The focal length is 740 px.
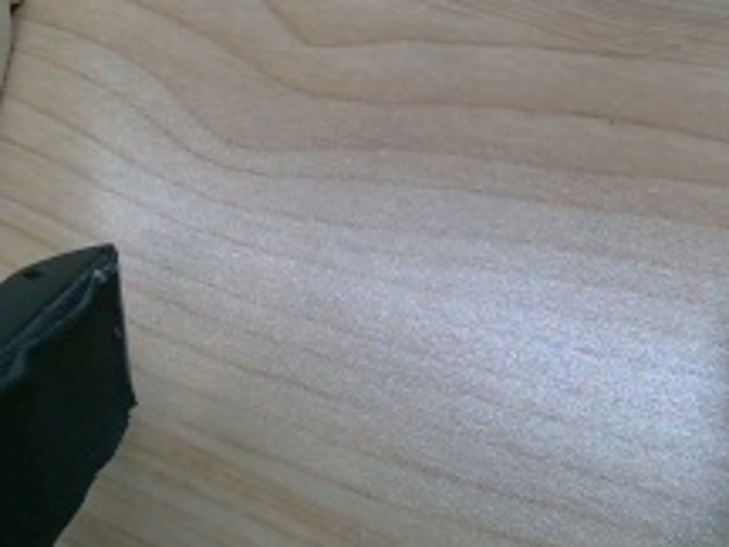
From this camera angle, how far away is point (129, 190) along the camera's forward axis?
5.15 inches

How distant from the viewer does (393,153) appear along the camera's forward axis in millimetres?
125

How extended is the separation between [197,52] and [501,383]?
0.086 m

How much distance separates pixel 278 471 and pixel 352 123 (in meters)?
0.060

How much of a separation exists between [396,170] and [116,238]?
4.9 centimetres

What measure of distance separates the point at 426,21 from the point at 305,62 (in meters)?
0.024

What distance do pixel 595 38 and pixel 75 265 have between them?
0.095 meters

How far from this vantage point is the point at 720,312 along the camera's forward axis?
0.106m

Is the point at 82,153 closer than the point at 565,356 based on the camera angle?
No

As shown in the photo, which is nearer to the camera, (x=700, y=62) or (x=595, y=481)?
(x=595, y=481)

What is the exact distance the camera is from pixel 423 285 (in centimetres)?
11.5

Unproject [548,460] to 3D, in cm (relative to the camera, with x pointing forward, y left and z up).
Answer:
(10.2, -2.6, -2.6)

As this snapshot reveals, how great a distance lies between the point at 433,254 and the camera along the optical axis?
0.117m

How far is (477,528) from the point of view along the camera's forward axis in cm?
10.0

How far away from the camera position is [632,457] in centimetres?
10.1

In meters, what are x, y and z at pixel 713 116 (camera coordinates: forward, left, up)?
(0.118, -0.058, 0.026)

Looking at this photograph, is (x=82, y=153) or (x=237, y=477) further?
(x=82, y=153)

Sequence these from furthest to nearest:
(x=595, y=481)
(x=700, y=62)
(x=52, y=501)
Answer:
(x=700, y=62) > (x=595, y=481) > (x=52, y=501)

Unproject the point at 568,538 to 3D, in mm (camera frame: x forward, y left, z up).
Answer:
(98, -27, -35)

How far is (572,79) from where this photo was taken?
0.411 feet

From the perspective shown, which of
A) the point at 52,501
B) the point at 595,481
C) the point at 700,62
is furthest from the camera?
the point at 700,62

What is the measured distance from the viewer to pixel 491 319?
0.365 feet

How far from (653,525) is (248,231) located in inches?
2.95
